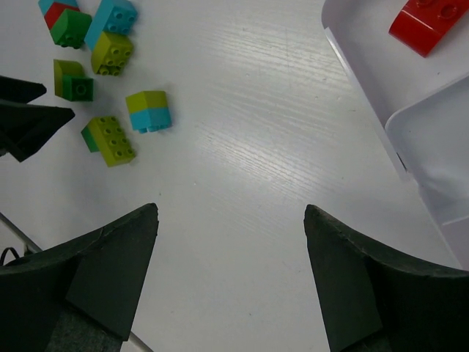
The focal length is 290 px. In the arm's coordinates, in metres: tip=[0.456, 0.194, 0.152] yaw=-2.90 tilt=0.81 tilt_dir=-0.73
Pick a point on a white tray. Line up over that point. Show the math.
White tray: pixel (352, 73)
Going straight down, the gripper lands at: (311, 166)
Gap right in the picture ≈ 0.038 m
Gap up in the picture ≈ 0.074 m
Picture right, in the arm's axes = (cos(yaw), sin(yaw)) = (cos(-2.90), sin(-2.90)) = (-0.971, -0.239)
Picture up, in the arm's axes = (-sin(yaw), cos(yaw)) = (0.239, -0.971)
Move = gap right × picture right + gap up × picture up = 0.038 × (-0.971, -0.239) + 0.074 × (0.239, -0.971) = (-0.019, -0.081) m
Goal = tip + move = (0.456, 0.194) + (-0.019, -0.081) = (0.437, 0.113) m
Length of the move = √((-0.019)² + (-0.081)²) = 0.083 m
Lined up already (within 0.02 m)? 0.083 ≥ 0.02, so no
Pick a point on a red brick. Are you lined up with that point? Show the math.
Red brick: pixel (425, 22)
Going straight down, the gripper lands at: (311, 166)
Gap right in the picture ≈ 0.076 m
Gap up in the picture ≈ 0.105 m
Picture right, in the arm's axes = (cos(yaw), sin(yaw)) = (cos(-2.90), sin(-2.90)) = (-0.971, -0.239)
Picture up, in the arm's axes = (-sin(yaw), cos(yaw)) = (0.239, -0.971)
Move = gap right × picture right + gap up × picture up = 0.076 × (-0.971, -0.239) + 0.105 × (0.239, -0.971) = (-0.049, -0.120) m
Goal = tip + move = (0.456, 0.194) + (-0.049, -0.120) = (0.407, 0.074) m
Length of the move = √((-0.049)² + (-0.120)²) = 0.130 m
Lined up (within 0.02 m)? 0.130 ≥ 0.02, so no
